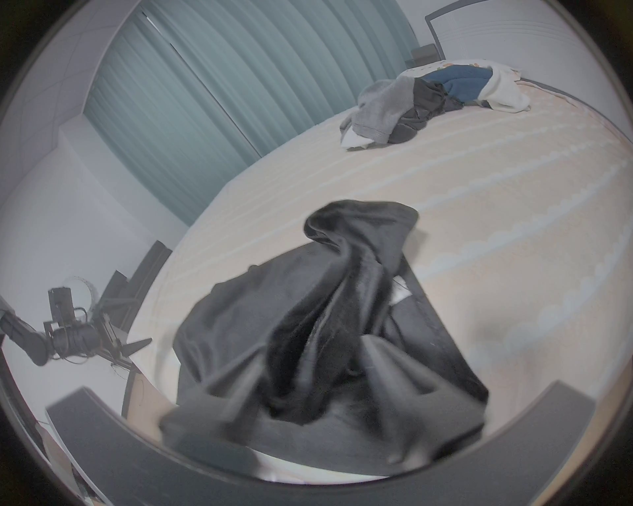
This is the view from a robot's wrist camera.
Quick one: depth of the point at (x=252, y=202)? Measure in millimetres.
489 millimeters, roughly.
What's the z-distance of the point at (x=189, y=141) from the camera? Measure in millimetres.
The depth is 1291 millimeters.
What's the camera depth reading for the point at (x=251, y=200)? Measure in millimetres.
The camera is 502 millimeters from the point at (x=251, y=200).
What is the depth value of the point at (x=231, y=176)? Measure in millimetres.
Looks like 1625 millimeters.
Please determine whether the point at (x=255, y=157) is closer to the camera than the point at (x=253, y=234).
no
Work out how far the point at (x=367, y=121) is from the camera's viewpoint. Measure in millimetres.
I'd say 268 millimeters.
